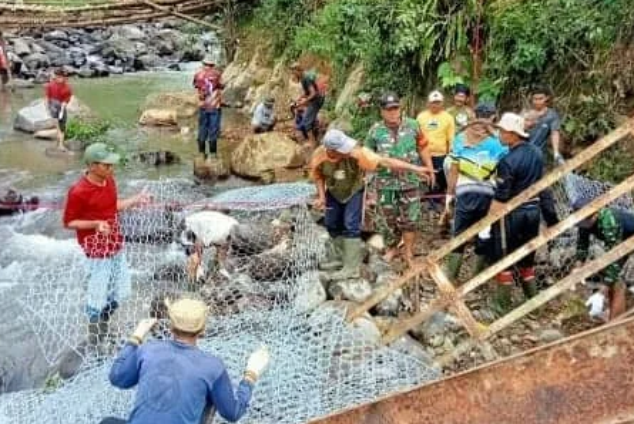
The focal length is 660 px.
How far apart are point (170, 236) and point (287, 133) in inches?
180

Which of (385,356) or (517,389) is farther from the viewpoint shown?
(385,356)

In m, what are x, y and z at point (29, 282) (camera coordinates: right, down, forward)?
(-2.98, 0.73, 6.83)

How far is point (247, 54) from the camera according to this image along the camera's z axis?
1675 cm

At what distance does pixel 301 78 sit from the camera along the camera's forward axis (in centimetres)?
1099

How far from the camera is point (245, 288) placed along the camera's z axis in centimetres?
549

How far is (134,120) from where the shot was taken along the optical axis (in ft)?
48.5

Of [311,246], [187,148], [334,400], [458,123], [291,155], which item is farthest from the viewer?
[187,148]

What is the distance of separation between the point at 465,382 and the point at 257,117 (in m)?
9.59

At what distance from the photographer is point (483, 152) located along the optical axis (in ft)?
17.0

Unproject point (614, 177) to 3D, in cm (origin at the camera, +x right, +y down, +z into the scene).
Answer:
(284, -34, 633)

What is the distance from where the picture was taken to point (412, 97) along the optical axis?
908cm

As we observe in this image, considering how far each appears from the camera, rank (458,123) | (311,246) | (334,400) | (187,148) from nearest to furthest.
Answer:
1. (334,400)
2. (311,246)
3. (458,123)
4. (187,148)

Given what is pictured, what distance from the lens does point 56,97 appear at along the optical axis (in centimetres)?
1168

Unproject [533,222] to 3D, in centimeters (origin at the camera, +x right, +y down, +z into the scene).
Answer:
(157, 8, 483)

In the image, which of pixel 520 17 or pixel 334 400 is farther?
pixel 520 17

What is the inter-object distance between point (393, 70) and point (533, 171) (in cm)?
501

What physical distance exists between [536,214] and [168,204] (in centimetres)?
419

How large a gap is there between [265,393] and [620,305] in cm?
266

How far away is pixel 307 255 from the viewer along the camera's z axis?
5818 mm

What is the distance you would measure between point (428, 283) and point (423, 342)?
0.95m

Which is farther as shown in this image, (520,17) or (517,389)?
(520,17)

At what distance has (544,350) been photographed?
2.06 metres
